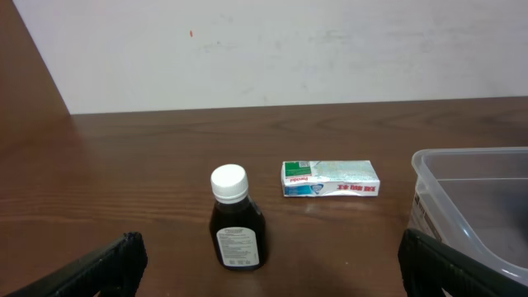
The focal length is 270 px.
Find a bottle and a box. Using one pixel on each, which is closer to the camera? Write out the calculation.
Bottle: pixel (237, 225), depth: about 23.3 cm
Box: pixel (312, 178), depth: about 33.6 cm
Compare the depths: 23.3 < 33.6
Answer: bottle
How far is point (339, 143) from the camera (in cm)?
45.7
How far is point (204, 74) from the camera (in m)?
0.578
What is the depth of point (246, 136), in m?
0.498
